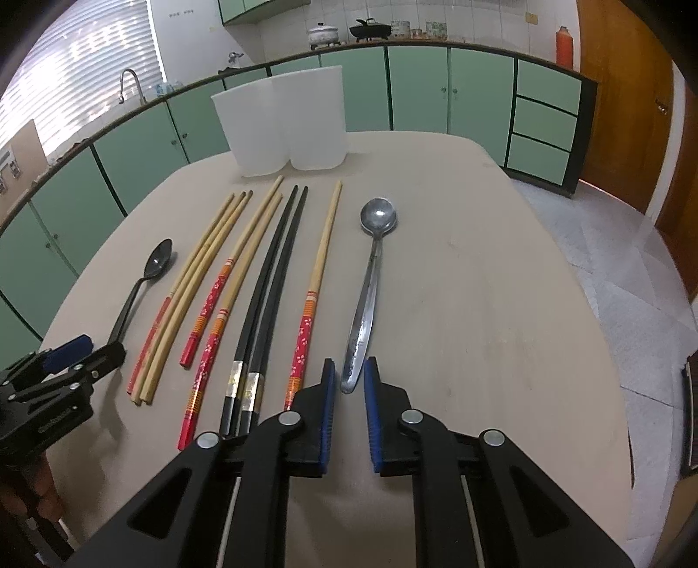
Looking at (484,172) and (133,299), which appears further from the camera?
(484,172)

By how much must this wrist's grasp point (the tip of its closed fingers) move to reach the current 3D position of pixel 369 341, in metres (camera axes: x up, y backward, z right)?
(0.014, -0.005, 0.009)

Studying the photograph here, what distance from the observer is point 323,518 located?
8.1 cm

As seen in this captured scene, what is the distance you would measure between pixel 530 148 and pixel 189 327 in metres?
1.68

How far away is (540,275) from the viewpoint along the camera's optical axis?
148 millimetres

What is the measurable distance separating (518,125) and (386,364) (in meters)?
1.59

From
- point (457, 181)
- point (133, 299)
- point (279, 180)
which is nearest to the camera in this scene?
point (133, 299)

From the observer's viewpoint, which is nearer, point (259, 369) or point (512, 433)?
point (512, 433)

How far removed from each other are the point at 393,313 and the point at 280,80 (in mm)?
253

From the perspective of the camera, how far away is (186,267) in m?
0.19

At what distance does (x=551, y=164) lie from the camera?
1057mm

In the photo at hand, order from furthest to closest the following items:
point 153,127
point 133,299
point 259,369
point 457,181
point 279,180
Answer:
point 153,127, point 279,180, point 457,181, point 133,299, point 259,369

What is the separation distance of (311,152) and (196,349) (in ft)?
0.78

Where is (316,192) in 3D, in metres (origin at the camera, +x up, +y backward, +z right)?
(0.103, -0.248, -0.032)

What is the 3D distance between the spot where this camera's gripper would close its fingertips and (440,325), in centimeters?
5.2

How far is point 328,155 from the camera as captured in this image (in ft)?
0.90

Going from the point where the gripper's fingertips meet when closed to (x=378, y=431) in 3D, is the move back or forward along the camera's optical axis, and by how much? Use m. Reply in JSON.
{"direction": "back", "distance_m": 0.059}

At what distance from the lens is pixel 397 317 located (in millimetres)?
142

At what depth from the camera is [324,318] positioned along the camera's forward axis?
14.7 cm

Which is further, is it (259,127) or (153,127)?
(153,127)

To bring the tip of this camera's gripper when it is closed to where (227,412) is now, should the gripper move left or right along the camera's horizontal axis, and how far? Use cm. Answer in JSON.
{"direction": "left", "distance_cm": 6.0}

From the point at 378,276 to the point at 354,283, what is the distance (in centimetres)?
1.5

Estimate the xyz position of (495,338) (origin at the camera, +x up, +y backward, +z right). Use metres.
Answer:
(-0.022, -0.125, 0.077)

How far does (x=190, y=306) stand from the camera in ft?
0.54

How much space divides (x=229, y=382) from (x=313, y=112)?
0.26 metres

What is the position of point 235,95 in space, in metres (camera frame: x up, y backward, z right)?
(0.220, -0.209, -0.123)

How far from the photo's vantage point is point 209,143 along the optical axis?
1314mm
